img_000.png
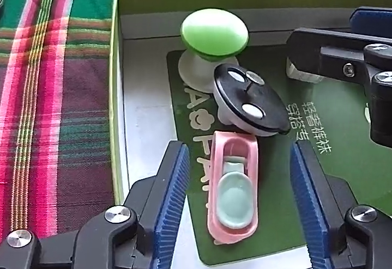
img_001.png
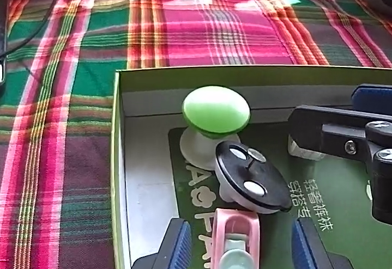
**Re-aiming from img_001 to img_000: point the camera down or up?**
down

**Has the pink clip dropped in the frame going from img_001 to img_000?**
no

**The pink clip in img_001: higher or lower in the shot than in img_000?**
lower

